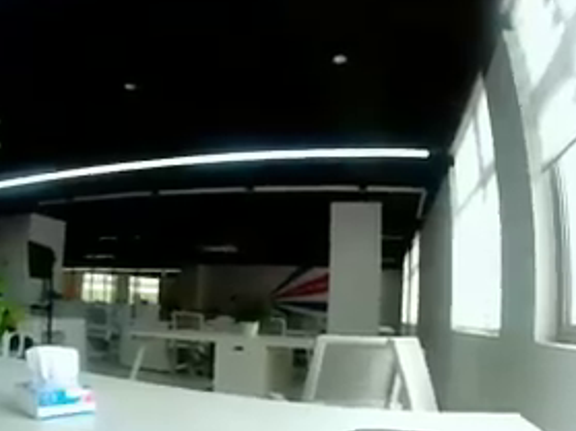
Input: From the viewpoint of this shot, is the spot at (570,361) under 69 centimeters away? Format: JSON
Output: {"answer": false}
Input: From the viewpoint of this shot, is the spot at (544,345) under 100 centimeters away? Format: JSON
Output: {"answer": false}
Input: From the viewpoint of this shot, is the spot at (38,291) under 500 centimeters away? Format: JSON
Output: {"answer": true}
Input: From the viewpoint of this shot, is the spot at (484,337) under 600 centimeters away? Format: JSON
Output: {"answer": true}
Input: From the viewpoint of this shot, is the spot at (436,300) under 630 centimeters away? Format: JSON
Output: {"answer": true}
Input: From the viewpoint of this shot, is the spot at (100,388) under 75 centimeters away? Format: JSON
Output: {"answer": false}
